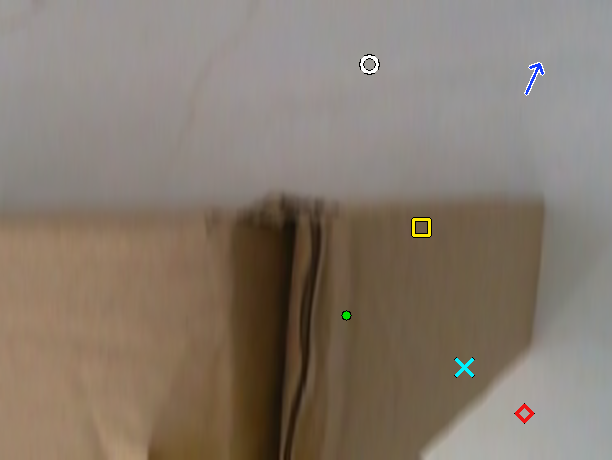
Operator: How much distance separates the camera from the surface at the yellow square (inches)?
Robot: around 4.5 inches
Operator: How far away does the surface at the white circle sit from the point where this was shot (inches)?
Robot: around 9.3 inches
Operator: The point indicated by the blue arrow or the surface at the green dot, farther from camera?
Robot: the point indicated by the blue arrow
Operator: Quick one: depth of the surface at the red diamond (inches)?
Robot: around 8.6 inches
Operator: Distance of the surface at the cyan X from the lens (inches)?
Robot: around 6.1 inches
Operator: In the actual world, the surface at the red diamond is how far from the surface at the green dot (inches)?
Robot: around 6.0 inches
